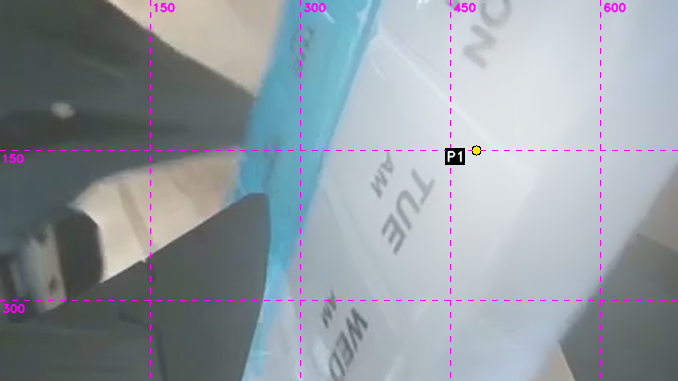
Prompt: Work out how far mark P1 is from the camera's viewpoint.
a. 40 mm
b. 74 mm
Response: b

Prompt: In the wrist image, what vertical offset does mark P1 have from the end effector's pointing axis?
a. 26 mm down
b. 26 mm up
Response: b

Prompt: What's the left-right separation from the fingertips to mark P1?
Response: 7 mm to the right

